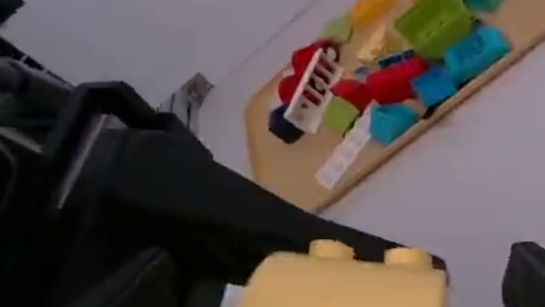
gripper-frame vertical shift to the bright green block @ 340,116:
Down: 17.9 centimeters.
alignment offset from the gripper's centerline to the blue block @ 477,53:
Right: 12.5 centimeters / down: 9.2 centimeters.
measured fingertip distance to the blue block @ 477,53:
38.1 centimeters.
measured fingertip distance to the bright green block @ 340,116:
42.7 centimeters.
